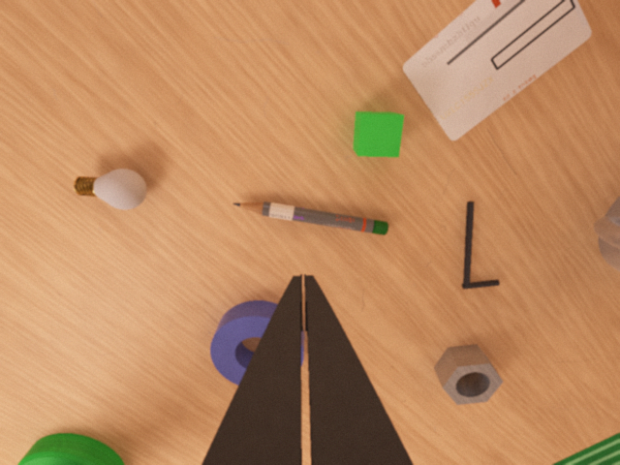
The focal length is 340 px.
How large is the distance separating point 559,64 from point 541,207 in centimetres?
8.4

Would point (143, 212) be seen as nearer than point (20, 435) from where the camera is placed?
Yes

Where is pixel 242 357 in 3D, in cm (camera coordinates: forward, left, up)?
(25.2, 5.1, -9.4)

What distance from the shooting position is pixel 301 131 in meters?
0.199

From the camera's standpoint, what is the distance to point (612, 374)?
0.269m

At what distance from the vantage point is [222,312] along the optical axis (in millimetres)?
250

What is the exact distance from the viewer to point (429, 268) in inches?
9.22

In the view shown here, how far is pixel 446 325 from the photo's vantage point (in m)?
0.253

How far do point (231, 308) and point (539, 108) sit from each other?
23.6 cm

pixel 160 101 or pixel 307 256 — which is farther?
pixel 307 256

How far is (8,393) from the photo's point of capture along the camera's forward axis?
285 millimetres

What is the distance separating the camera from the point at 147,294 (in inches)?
9.64

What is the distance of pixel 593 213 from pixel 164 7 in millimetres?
284

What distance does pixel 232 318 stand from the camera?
9.15 inches

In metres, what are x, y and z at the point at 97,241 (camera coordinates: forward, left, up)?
(0.229, 0.145, -0.006)

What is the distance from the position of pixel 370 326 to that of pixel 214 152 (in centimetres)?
16.7

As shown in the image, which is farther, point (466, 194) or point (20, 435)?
point (20, 435)

